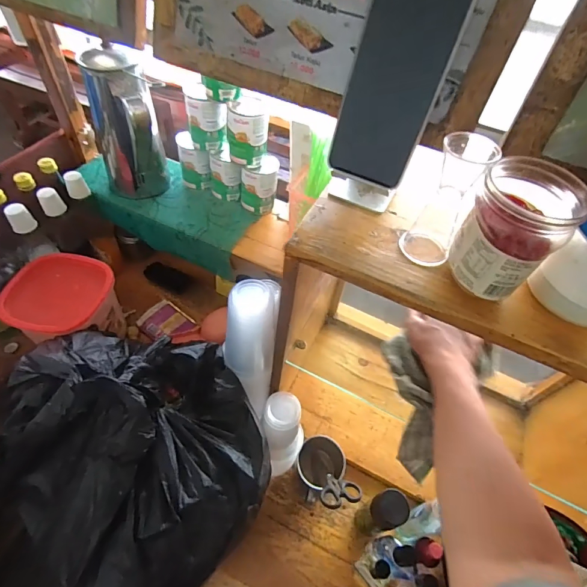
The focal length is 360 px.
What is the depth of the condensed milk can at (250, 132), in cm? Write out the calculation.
Opposite edges: (249, 97), (248, 167)
Actual span ≈ 13.3 cm
Span in pixels = sqrt((249 - 248)^2 + (167 - 97)^2) = 70 px
Distance = focal length * actual span / span in pixels = 360 * 13.3 / 70 = 68.4 cm
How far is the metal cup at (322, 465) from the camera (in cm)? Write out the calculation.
Opposite edges: (319, 435), (319, 492)
Actual span ≈ 10.4 cm
Span in pixels = 492 - 435 = 57 px
Distance = focal length * actual span / span in pixels = 360 * 10.4 / 57 = 65.7 cm
